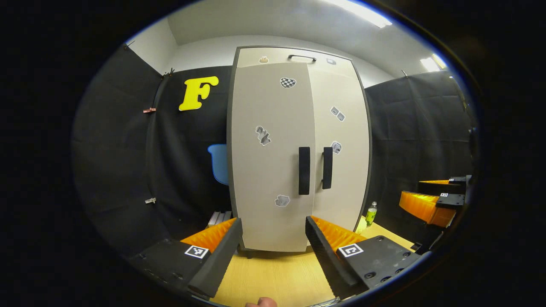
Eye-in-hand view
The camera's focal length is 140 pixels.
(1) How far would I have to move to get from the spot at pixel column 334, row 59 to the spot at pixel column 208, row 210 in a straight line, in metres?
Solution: 1.288 m
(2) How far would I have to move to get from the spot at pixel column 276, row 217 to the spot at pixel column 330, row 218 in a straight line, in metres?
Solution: 0.223 m
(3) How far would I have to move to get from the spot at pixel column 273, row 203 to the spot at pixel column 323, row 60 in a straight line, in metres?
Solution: 0.661 m
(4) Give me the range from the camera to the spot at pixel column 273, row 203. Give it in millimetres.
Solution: 404 mm
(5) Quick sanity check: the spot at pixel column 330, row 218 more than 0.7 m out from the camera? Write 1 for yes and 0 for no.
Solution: 0
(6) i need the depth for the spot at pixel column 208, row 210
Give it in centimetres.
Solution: 86.4 cm
